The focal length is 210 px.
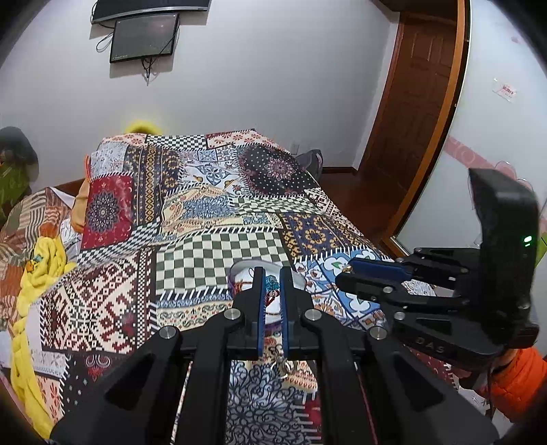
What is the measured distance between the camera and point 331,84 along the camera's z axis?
1446 mm

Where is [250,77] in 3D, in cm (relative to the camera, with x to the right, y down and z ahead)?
(-16.1, -97.0, 118.1)

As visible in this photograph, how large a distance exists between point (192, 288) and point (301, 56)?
5.358 ft

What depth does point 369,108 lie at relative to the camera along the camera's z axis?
177.0 cm

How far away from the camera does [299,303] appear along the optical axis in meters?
0.088

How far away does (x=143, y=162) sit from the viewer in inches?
20.07

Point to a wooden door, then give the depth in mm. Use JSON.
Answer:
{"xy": [416, 119], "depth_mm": 1362}

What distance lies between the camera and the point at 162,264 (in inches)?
10.41

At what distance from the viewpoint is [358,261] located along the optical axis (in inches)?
6.97

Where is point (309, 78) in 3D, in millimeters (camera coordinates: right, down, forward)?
(273, -1102, 1350)

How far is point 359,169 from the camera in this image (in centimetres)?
213.0

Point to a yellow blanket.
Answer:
(38,274)

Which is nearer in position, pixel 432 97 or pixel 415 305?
pixel 415 305

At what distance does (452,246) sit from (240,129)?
1.588 meters

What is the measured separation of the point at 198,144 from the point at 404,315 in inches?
31.44

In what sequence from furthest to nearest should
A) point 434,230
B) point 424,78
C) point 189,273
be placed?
point 424,78, point 434,230, point 189,273

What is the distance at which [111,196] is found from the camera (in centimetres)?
43.4

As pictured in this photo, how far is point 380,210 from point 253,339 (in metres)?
2.005

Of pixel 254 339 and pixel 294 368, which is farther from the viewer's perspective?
pixel 294 368
